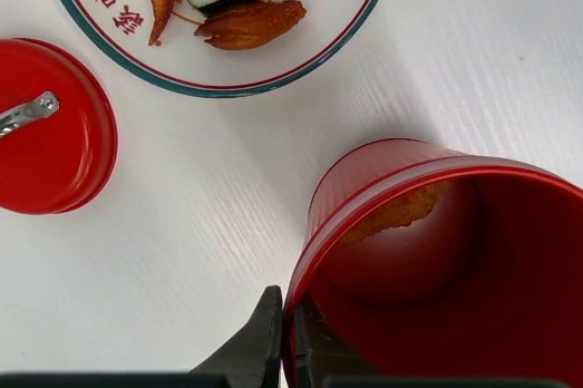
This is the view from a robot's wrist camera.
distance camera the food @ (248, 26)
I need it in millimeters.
233 mm
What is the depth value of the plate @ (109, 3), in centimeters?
24.5 cm
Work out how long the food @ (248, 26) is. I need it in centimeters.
5.6 cm
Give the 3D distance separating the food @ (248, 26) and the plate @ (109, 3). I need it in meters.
0.084 m
